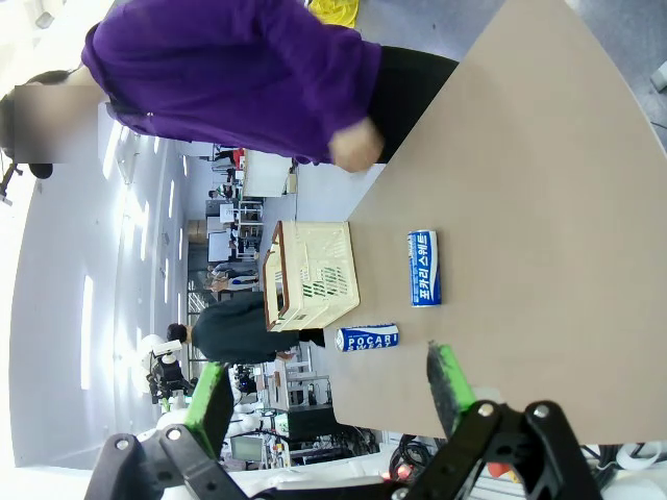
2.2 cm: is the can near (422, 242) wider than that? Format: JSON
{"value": true}
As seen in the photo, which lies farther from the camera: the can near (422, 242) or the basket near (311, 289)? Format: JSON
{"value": "basket"}
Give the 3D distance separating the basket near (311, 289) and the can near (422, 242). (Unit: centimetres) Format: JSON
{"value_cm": 30.7}
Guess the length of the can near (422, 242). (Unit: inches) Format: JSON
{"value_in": 4.7}
